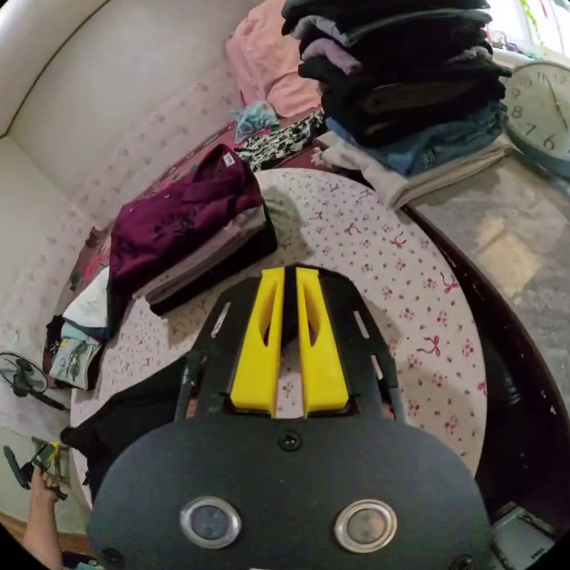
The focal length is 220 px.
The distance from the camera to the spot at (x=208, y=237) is 13.1 inches.
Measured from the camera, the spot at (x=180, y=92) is 55.2 inches away.
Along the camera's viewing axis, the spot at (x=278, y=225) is 17.6 inches out.
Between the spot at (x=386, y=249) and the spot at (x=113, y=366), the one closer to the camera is the spot at (x=386, y=249).
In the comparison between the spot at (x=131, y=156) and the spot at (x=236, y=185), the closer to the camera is the spot at (x=236, y=185).
